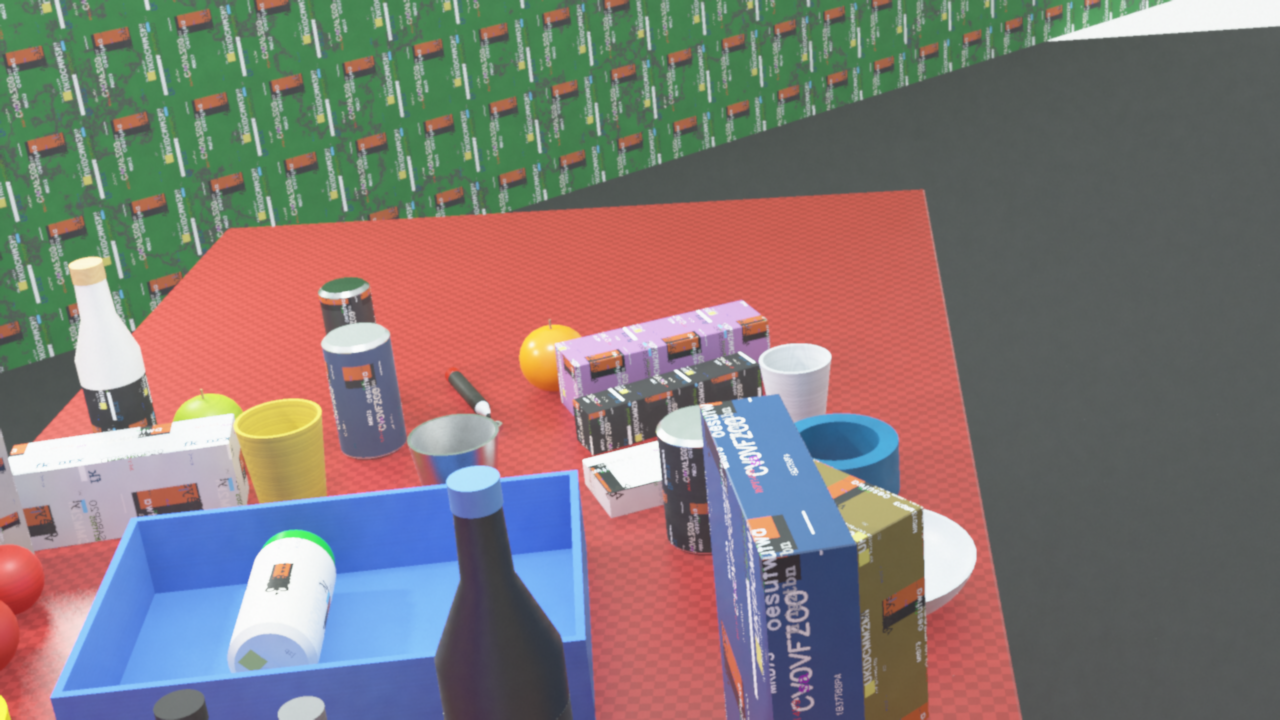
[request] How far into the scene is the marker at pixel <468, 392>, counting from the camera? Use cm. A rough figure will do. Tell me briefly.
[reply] 174 centimeters, roughly.
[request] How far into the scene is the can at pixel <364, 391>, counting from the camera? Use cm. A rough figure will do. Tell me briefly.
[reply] 162 centimeters, roughly.
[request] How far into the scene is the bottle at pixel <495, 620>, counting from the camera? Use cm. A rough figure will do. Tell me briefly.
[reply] 95 centimeters, roughly.
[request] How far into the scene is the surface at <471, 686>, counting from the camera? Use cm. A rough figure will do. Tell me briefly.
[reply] 96 centimeters, roughly.
